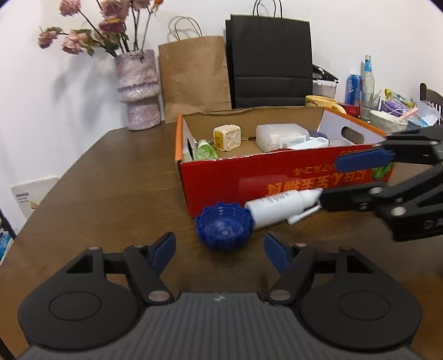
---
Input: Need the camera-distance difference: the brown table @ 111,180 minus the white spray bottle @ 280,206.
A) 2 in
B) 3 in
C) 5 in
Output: C
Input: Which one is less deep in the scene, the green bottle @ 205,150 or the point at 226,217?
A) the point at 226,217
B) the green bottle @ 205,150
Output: A
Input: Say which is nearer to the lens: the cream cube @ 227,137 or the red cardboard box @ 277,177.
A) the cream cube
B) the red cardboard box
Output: B
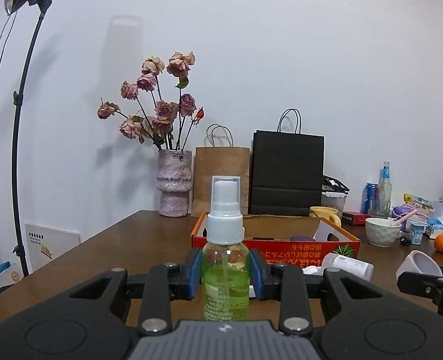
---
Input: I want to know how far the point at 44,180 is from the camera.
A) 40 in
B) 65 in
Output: A
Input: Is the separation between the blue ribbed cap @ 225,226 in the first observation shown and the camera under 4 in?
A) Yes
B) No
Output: B
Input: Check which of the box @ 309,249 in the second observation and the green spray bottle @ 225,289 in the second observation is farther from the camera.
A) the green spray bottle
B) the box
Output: B
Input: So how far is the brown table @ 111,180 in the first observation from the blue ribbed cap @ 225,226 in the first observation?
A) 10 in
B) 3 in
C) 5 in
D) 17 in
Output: A
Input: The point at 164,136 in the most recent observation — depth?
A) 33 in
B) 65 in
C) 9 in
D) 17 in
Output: A
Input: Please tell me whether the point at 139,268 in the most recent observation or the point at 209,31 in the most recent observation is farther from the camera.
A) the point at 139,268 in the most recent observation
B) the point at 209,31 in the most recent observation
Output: B
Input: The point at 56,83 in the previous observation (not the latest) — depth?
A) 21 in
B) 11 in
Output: A
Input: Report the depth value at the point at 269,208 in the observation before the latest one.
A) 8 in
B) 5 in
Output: A
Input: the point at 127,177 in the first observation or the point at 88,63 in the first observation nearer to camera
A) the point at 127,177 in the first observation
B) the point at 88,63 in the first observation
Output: A
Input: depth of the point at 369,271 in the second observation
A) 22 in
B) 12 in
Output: B
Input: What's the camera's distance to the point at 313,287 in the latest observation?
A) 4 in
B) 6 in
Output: A
